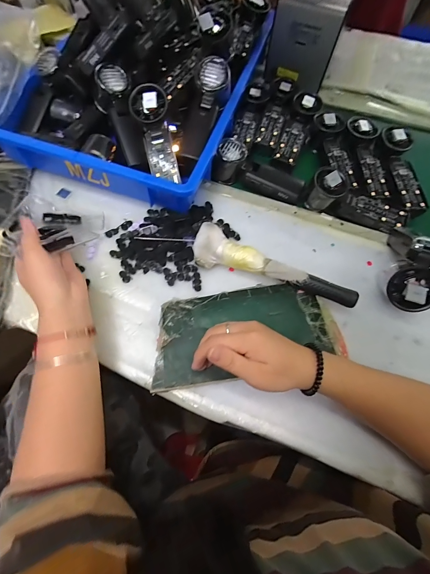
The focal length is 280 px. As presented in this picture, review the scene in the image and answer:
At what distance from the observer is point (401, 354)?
1.206ft

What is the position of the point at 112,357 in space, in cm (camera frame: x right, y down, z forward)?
(-13.0, 8.9, 35.2)

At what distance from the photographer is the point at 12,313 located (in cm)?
37.2

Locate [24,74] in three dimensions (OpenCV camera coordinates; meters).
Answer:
(-0.302, -0.336, 0.421)

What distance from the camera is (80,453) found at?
0.886ft

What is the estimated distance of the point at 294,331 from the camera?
1.154ft

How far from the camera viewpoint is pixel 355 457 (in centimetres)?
31.7

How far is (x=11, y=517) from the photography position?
22.7 centimetres

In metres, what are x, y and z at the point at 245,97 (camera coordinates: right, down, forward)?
(0.058, -0.364, 0.520)

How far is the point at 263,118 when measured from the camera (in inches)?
20.54

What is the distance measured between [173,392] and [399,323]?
0.313 meters

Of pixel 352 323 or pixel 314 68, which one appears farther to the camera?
pixel 314 68

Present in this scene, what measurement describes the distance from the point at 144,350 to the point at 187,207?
23.7cm

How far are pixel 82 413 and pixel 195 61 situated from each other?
1.764 feet

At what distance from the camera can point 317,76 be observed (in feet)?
1.829

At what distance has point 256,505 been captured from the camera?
0.333 meters

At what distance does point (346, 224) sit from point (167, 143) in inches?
12.48

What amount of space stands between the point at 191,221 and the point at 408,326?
34.0 cm

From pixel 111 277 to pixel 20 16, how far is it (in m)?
0.438

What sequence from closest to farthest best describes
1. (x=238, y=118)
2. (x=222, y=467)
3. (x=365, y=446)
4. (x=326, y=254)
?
(x=365, y=446)
(x=326, y=254)
(x=222, y=467)
(x=238, y=118)

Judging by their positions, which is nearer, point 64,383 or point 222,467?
point 64,383

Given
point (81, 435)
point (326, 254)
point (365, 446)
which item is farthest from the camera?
point (326, 254)

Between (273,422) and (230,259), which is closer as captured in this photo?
(273,422)
